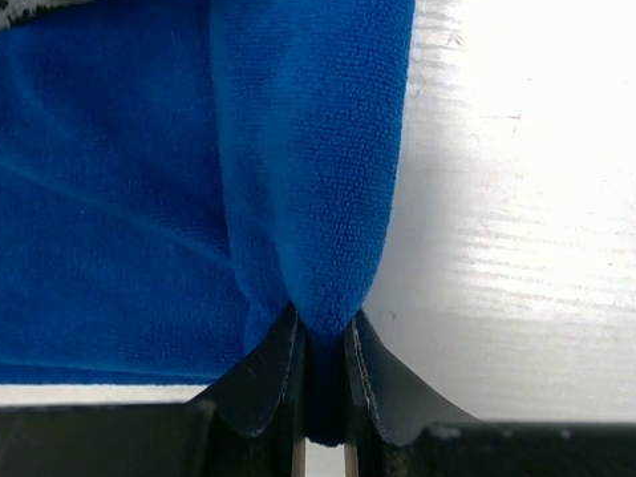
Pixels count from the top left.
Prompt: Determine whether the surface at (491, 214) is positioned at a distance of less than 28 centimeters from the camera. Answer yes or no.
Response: yes

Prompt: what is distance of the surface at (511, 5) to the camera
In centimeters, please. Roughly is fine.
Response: I'd say 14 centimeters.

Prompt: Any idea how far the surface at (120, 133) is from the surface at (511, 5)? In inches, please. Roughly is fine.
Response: Just about 5 inches.

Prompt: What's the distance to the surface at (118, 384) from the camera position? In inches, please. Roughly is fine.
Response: The camera is 7 inches from the surface at (118, 384).

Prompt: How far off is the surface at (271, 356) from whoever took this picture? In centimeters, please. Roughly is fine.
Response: Estimated at 10 centimeters.

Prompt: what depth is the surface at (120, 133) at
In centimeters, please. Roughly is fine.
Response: It's 16 centimeters away.

